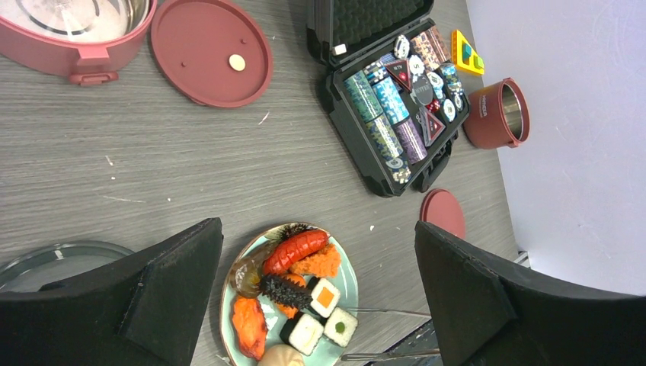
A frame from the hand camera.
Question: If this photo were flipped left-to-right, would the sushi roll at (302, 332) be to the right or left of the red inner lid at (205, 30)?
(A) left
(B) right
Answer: (A)

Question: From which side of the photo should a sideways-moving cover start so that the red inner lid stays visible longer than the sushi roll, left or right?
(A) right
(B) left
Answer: (A)

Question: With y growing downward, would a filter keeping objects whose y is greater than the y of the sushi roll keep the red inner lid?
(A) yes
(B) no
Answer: (B)

